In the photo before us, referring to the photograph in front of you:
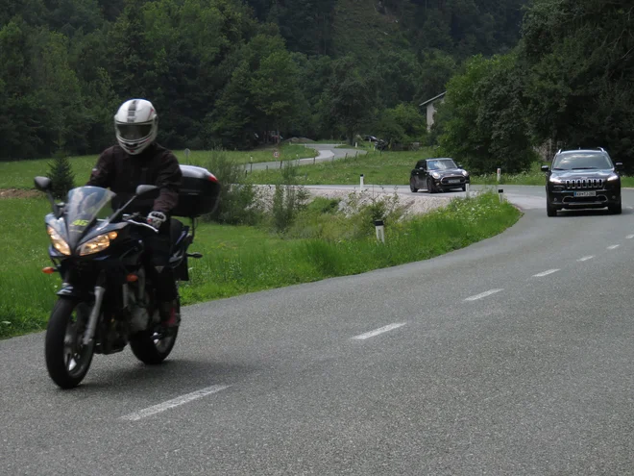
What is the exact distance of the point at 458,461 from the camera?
5.28 meters

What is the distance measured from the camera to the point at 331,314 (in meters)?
11.3

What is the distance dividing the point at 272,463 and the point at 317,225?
3914 centimetres

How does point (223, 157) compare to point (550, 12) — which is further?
point (550, 12)

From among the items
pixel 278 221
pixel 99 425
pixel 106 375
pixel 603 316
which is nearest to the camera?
pixel 99 425

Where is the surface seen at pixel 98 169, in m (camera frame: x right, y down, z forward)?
(-1.56, -0.49, 7.60)

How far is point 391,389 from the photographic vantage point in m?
7.04

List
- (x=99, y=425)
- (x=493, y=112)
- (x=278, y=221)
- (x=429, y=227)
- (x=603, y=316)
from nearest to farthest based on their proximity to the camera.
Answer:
(x=99, y=425) < (x=603, y=316) < (x=429, y=227) < (x=278, y=221) < (x=493, y=112)

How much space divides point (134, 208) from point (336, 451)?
291 cm

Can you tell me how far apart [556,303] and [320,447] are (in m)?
6.85

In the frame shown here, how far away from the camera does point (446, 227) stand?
23.8 m

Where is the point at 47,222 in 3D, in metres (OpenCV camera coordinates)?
(-1.78, -0.10, 7.06)

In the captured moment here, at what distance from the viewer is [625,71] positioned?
193 feet

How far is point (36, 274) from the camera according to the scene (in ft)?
50.0

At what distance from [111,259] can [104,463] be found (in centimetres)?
206

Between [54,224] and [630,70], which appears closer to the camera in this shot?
[54,224]

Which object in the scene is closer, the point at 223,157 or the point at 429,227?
the point at 429,227

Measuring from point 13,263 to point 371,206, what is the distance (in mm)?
11747

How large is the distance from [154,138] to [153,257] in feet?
2.90

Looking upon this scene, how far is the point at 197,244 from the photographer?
3966 cm

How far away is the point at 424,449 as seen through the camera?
549cm

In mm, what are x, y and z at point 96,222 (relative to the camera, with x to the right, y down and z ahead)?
(-1454, -101, 7035)

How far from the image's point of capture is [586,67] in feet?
188
